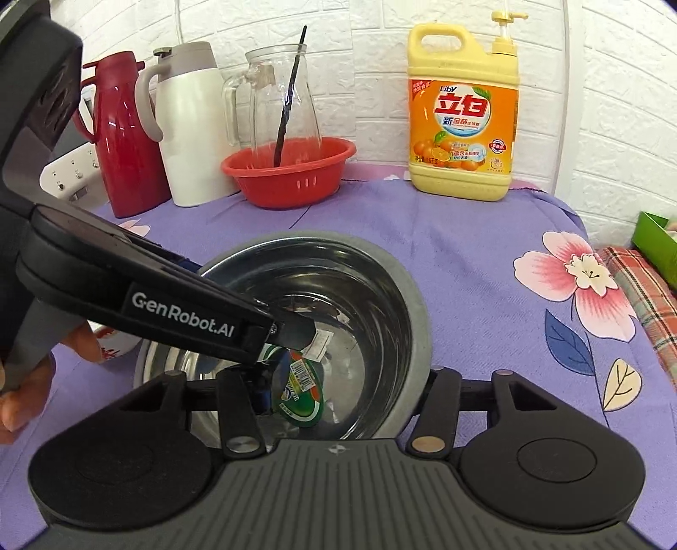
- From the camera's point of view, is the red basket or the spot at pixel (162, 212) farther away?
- The spot at pixel (162, 212).
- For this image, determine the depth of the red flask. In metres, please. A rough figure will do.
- 0.39 meters.
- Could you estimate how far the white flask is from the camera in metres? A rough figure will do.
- 0.37 meters.
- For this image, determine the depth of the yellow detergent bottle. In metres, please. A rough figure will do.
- 0.32 meters.
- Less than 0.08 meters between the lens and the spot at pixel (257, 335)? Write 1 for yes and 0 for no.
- 0
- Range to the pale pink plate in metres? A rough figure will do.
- Not in frame.
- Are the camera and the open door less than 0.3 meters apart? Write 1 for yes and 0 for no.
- Not in the image.
